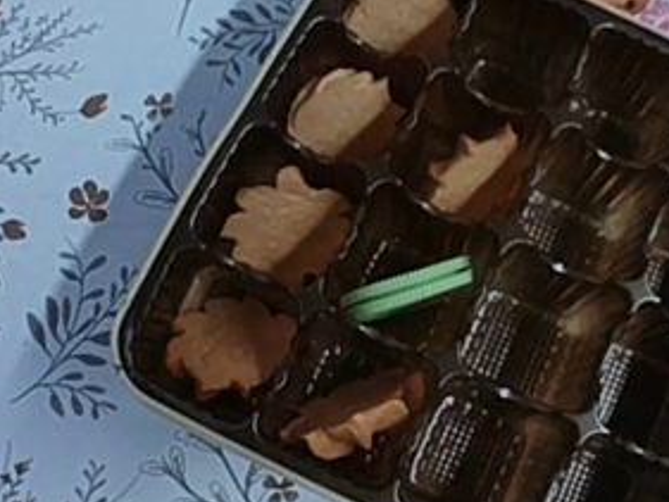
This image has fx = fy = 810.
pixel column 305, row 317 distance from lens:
23.0 cm.
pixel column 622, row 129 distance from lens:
27.6 cm.
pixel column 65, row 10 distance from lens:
31.8 cm.
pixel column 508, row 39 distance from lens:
27.8 cm.
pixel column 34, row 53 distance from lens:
31.3 cm.
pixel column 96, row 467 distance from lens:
27.0 cm.
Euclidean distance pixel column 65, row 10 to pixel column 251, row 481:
20.0 cm.
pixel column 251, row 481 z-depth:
26.8 cm.
